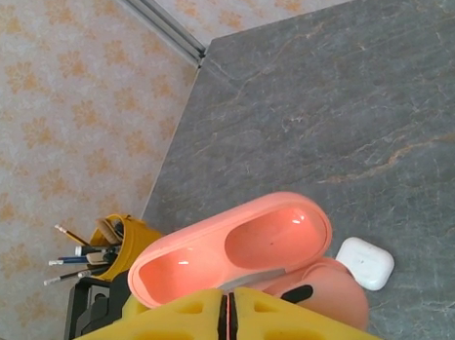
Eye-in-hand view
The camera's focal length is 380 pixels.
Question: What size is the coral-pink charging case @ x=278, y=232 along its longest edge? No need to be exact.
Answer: 6 cm.

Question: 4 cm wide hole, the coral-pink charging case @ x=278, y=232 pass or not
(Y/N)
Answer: Y.

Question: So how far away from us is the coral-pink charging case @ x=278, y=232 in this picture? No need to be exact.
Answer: 11 cm.

